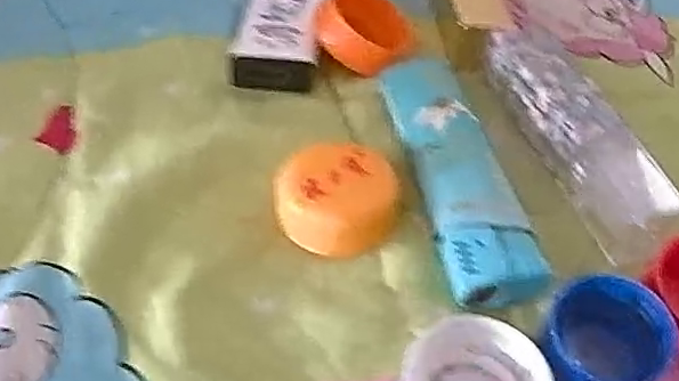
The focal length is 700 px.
**Question:** Suppose two grippers wait at opposite side edges of the image. Which one, right or left, has the longer reach to the blue lid?
**Answer:** Left

**Question:** Which side border of the image, left or right, has less space between it and the blue lid?
**Answer:** Right

**Question:** Would cropping away the left half of this picture keep the teal box @ (463, 188) in view?
**Answer:** Yes

